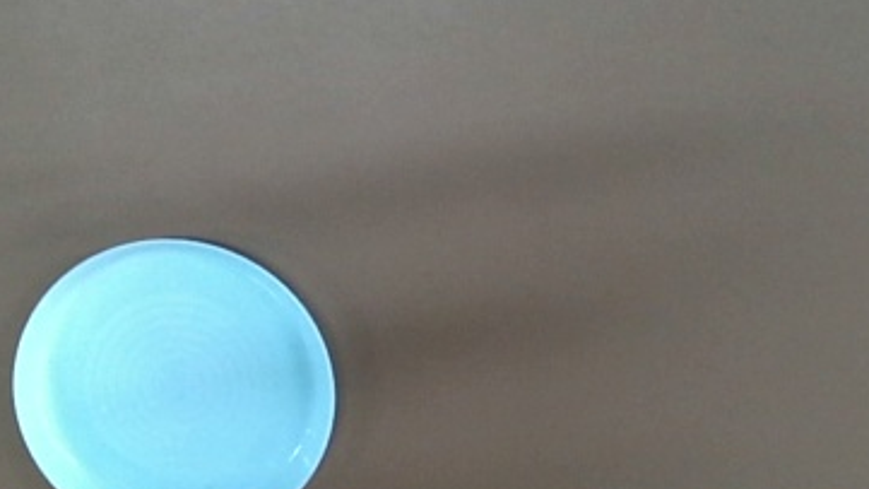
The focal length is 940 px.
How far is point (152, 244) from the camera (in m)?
0.53
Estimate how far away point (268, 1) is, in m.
0.50
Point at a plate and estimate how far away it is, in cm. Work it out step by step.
Location: (169, 367)
Opposite edges: (13, 390), (335, 390)
Span in pixels = 335 - 13 = 322 px
Physical span: about 18.9 cm
Depth = focal length * physical span / span in pixels = 940 * 18.9 / 322 = 55.2 cm
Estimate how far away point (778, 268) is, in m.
0.53
